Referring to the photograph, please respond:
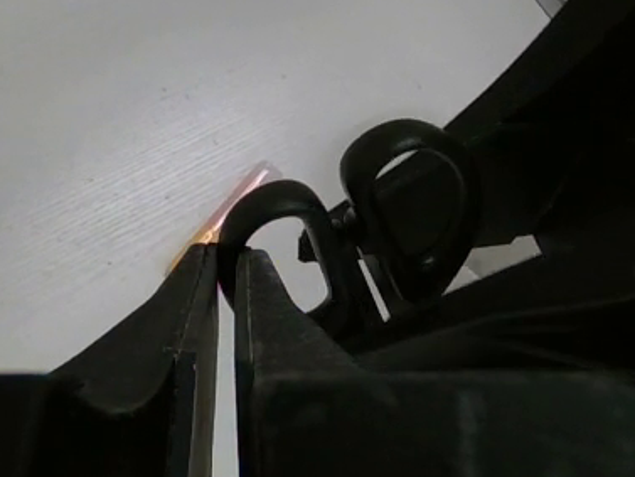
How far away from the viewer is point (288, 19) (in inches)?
22.13

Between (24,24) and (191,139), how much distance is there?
0.16 metres

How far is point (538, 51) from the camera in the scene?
0.17m

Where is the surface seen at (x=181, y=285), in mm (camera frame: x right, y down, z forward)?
(-24, 8, 115)

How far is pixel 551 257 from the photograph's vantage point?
150mm

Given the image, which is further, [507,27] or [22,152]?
[507,27]

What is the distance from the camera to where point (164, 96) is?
1.659 feet

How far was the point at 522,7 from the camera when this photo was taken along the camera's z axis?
2.141 feet

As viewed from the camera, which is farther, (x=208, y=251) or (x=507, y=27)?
(x=507, y=27)

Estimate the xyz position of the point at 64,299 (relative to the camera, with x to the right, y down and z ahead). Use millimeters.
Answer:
(-174, 42, 444)

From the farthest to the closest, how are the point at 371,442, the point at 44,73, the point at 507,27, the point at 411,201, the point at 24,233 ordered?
the point at 507,27, the point at 44,73, the point at 24,233, the point at 411,201, the point at 371,442

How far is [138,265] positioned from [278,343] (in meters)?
0.40

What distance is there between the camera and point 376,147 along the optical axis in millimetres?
139

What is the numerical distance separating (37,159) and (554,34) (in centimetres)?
39.4

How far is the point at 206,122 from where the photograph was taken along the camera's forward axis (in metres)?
0.51

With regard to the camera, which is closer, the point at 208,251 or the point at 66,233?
the point at 208,251

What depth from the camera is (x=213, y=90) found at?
20.50 inches

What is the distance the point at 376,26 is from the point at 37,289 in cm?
36.6

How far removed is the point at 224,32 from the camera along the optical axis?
53.8 centimetres

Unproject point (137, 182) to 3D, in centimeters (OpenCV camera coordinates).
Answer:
(-13.5, -4.2, 48.1)

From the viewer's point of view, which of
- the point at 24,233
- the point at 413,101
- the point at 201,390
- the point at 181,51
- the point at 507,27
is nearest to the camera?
the point at 201,390

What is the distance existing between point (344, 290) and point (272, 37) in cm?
43.6

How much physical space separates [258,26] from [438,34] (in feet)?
0.57
